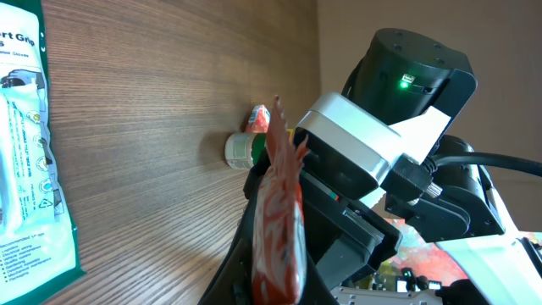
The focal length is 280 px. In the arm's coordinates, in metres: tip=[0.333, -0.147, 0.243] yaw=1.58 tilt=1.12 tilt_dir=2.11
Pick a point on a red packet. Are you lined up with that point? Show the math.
Red packet: pixel (279, 251)
Going straight down, the gripper lands at: (12, 198)
Gap right in the image ~ -0.021 m, after correcting for the viewing angle (in raw pixels, the point is right of the landing spot)
Gap up in the image ~ 0.008 m, after correcting for the viewing angle (in raw pixels, the point is below the landing spot)
Image right, in the arm's axes = (cos(yaw), sin(yaw)) = (cos(1.58), sin(1.58)) = (-0.009, 1.000)
Image up, in the arm's axes = (-sin(yaw), cos(yaw)) = (-1.000, -0.009)
Move = gap right * image right + gap up * image up = -0.021 * (-0.009, 1.000) + 0.008 * (-1.000, -0.009) = (-0.008, -0.021) m
Target = tip + move = (0.333, -0.147) + (-0.008, -0.021) = (0.325, -0.168) m
Distance to move = sqrt((-0.008)**2 + (-0.021)**2) = 0.022 m
Lined up (within 0.02 m)? 0.022 >= 0.02, so no
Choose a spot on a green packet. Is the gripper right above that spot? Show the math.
Green packet: pixel (40, 265)
Going straight down, the gripper lands at: (12, 198)
Gap right in the image ~ 0.029 m
Gap up in the image ~ -0.065 m
Image right, in the arm's axes = (cos(yaw), sin(yaw)) = (cos(1.58), sin(1.58)) = (-0.009, 1.000)
Image up, in the arm's axes = (-sin(yaw), cos(yaw)) = (-1.000, -0.009)
Move = gap right * image right + gap up * image up = 0.029 * (-0.009, 1.000) + (-0.065) * (-1.000, -0.009) = (0.065, 0.030) m
Target = tip + move = (0.333, -0.147) + (0.065, 0.030) = (0.398, -0.117) m
Distance to move = sqrt(0.065**2 + 0.030**2) = 0.072 m
Lined up (within 0.02 m)? 0.072 >= 0.02, so no
